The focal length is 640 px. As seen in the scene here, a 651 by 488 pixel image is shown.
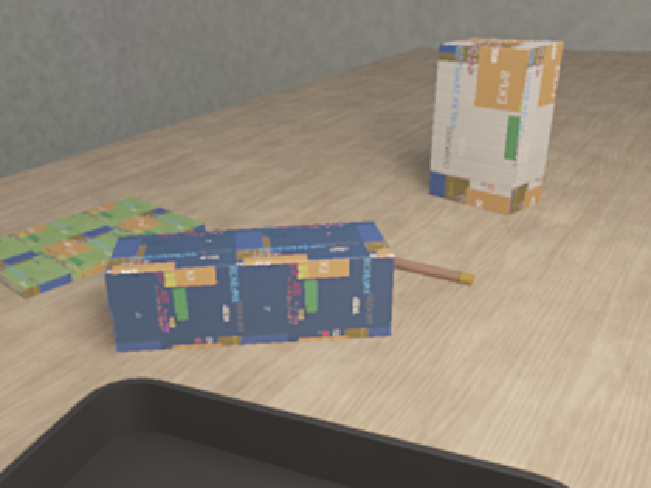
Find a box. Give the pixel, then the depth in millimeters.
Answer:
(493, 121), 703 millimeters

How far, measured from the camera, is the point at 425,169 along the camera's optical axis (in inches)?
34.83

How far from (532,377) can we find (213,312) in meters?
0.222

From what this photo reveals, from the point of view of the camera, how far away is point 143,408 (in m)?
0.372

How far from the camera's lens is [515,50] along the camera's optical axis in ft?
2.183

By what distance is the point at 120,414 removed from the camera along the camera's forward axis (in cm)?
36.9

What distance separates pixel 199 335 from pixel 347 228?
0.143 m

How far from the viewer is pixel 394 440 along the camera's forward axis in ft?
1.068

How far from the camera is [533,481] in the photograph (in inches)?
11.97

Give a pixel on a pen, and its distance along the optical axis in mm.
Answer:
(434, 271), 578 mm

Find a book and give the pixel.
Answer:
(72, 245)

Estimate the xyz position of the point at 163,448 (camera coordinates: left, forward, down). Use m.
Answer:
(0.096, 0.365, 0.121)

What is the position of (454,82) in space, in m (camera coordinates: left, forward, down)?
(-0.135, 0.722, -0.172)

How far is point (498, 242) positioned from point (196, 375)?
34.9 centimetres

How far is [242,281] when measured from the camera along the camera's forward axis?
455 millimetres

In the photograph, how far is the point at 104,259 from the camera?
59.9 centimetres
